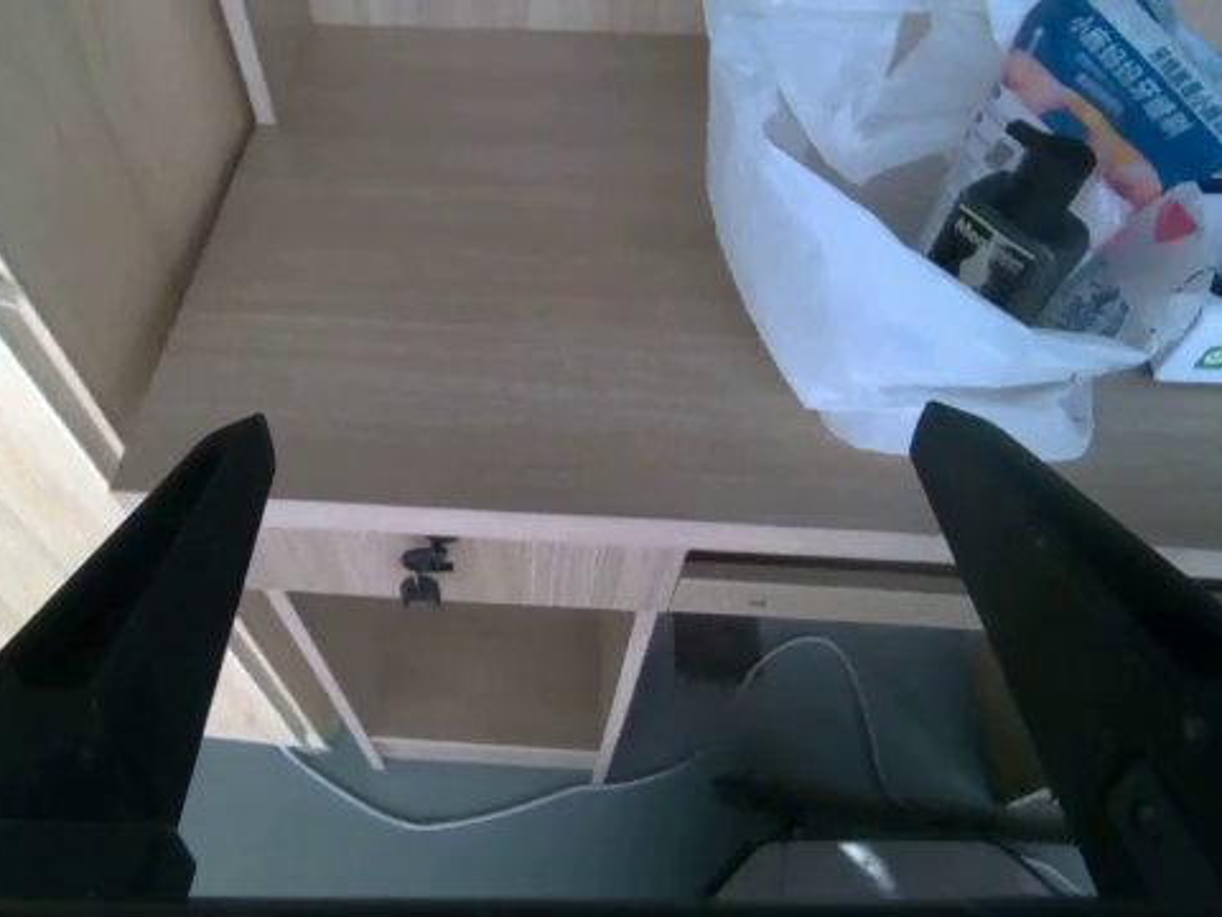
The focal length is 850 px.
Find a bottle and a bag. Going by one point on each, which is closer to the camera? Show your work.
Bottle: pixel (1011, 243), depth ≈ 43.1 cm
Bag: pixel (887, 342), depth ≈ 38.6 cm
Comparison: 38.6 < 43.1
Closer to the camera: bag
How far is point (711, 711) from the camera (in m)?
1.097
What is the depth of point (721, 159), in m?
0.425
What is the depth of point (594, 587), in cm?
54.4
